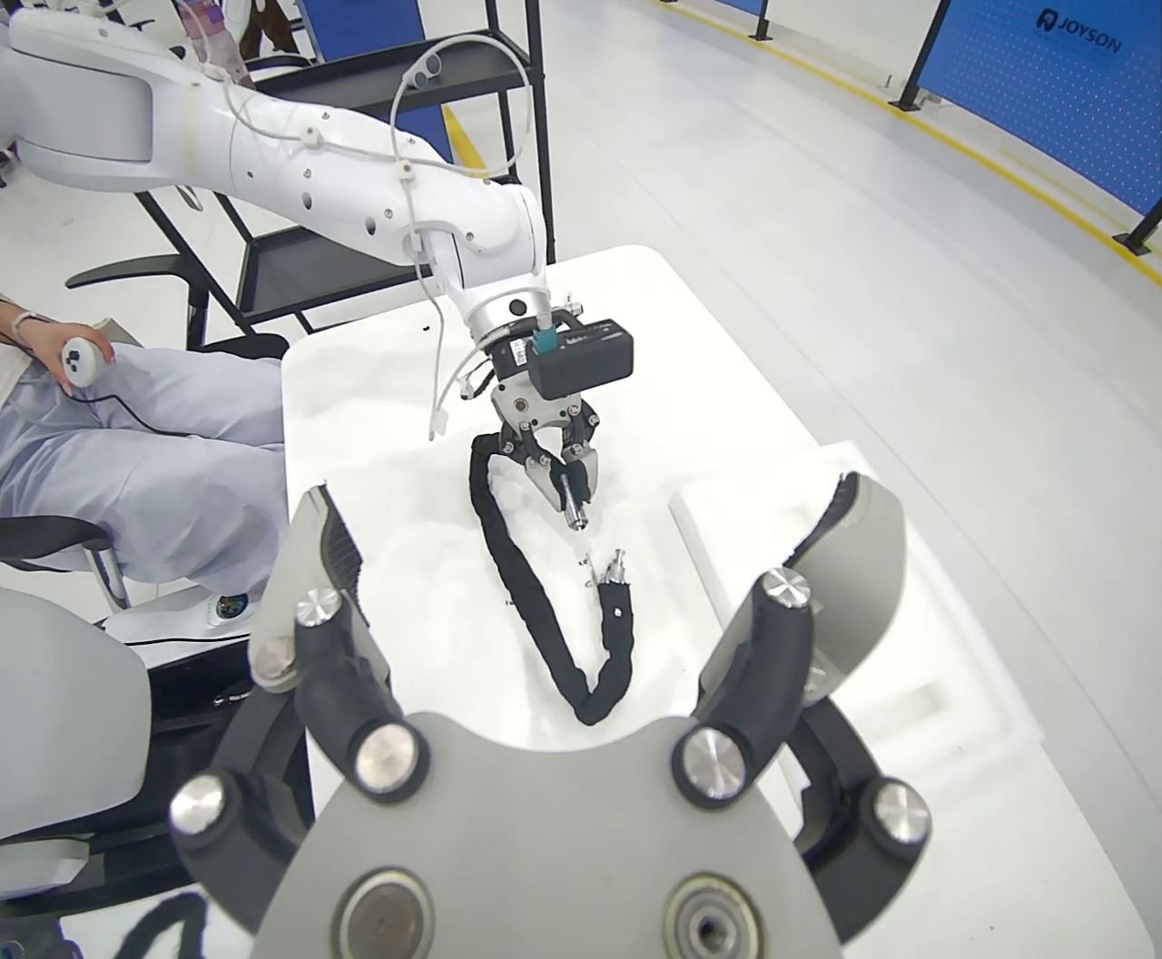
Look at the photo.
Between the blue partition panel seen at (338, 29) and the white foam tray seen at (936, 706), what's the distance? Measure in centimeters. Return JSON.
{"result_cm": 231.6}
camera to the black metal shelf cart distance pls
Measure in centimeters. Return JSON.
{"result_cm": 106.7}
